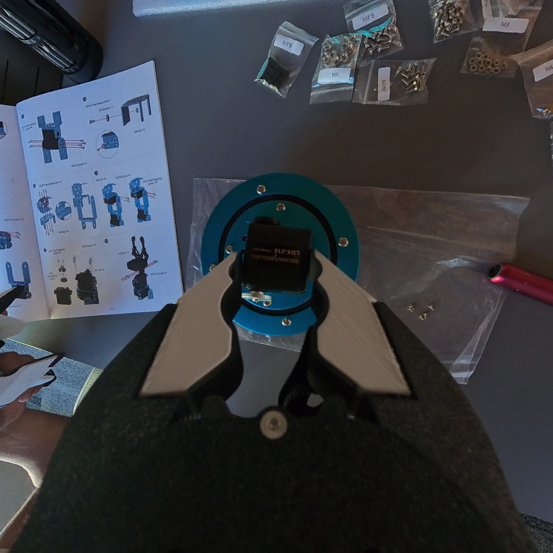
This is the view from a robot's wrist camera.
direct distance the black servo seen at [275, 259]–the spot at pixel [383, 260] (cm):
13.4
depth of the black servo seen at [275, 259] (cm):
14.0
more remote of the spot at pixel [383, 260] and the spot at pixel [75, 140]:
spot at pixel [75, 140]
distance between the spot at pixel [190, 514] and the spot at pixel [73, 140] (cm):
40.7
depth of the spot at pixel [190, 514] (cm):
4.0
